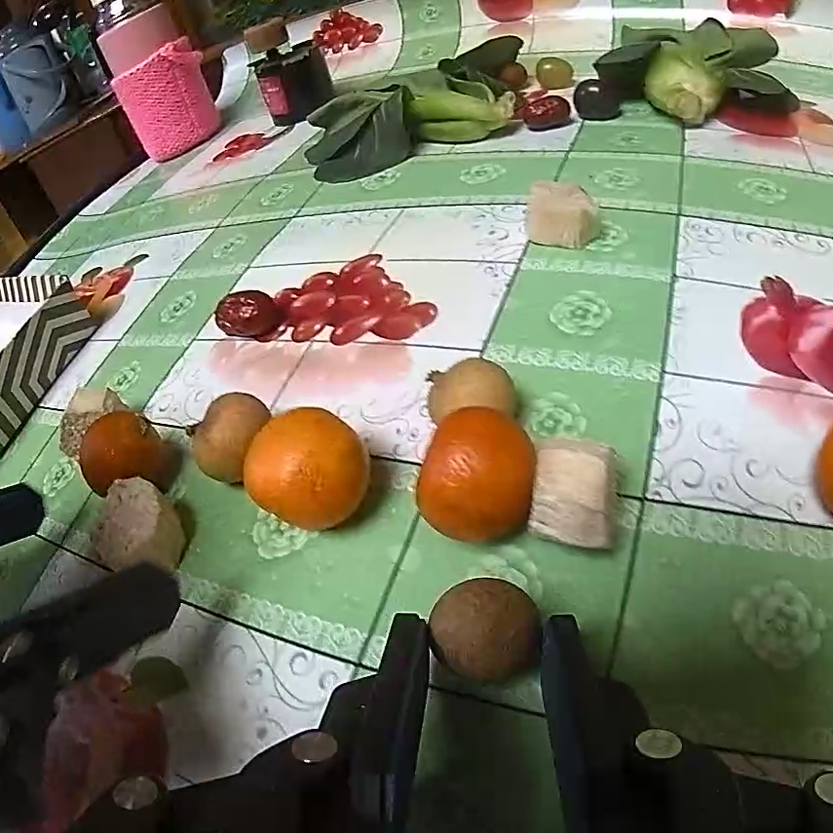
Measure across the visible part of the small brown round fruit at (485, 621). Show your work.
Actual size ≈ 2.2 cm
Opposite edges: (482, 683), (488, 577)
Size in pixels = √((488 - 482)² + (683 - 577)²) = 106 px
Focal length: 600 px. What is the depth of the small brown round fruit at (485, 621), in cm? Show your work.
Depth = focal length · actual size / size in pixels = 600 · 2.2 / 106 = 12.5 cm
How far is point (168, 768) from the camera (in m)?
0.127
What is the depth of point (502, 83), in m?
0.306
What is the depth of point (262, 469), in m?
0.146
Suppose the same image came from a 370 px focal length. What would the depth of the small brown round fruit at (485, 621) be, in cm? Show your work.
Depth = focal length · actual size / size in pixels = 370 · 2.2 / 106 = 7.7 cm
